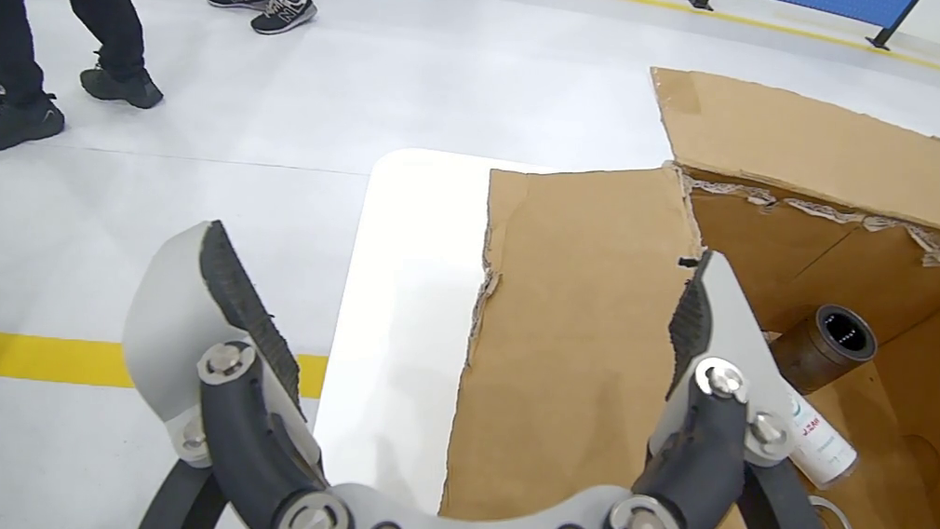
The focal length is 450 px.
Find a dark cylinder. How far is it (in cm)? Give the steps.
Position in the image: (830, 342)
Edges: (808, 318), (840, 376)
Apparent span = sqrt((840 - 808)^2 + (376 - 318)^2) = 66 px
Physical span ≈ 5.1 cm
Depth = focal length * physical span / apparent span = 450 * 5.1 / 66 = 34.8 cm
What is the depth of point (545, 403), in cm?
20.2
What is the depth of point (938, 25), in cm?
281.7
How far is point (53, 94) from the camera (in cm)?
126.8
